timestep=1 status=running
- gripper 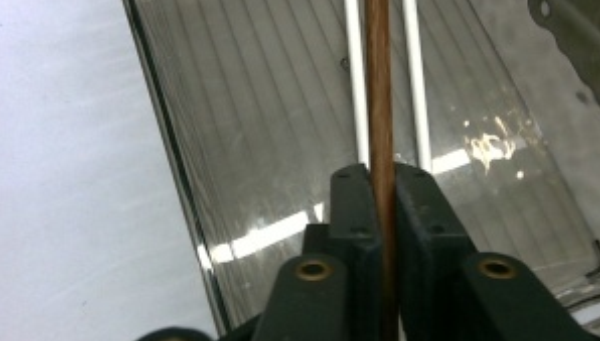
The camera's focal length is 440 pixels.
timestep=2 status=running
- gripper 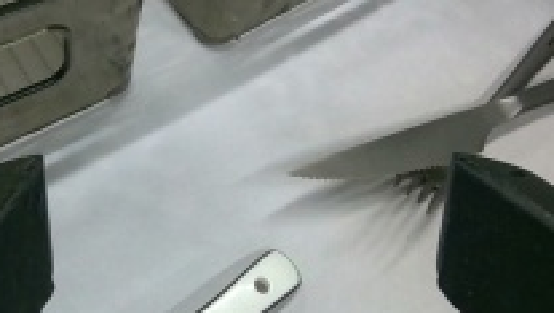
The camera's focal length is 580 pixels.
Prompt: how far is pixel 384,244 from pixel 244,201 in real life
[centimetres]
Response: As the crow flies, pixel 244,201 to pixel 384,244 is 6.0 centimeters.

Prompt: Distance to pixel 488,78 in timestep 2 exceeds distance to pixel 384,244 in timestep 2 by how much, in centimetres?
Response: From the viewpoint, pixel 488,78 in timestep 2 is farther than pixel 384,244 in timestep 2 by approximately 6.1 centimeters.

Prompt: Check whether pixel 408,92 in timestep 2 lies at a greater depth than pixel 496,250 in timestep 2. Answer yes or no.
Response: yes

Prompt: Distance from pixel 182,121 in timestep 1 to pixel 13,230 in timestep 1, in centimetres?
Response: Pixel 13,230 in timestep 1 and pixel 182,121 in timestep 1 sit about 7.9 centimeters from each other.

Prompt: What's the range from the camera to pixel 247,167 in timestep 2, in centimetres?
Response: In camera coordinates, pixel 247,167 in timestep 2 has a depth of 24.7 centimeters.

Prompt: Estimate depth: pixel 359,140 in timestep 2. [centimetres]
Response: Along the camera's viewing axis, pixel 359,140 in timestep 2 is 27.0 centimeters out.

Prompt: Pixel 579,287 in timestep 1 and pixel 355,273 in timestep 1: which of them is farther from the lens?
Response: Comparing how far pixel 579,287 in timestep 1 and pixel 355,273 in timestep 1 are from the camera, the farther is pixel 579,287 in timestep 1.

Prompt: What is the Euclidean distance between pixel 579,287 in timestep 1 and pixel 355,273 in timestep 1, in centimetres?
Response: The vector from pixel 579,287 in timestep 1 to pixel 355,273 in timestep 1 has a length of 15.0 centimeters.

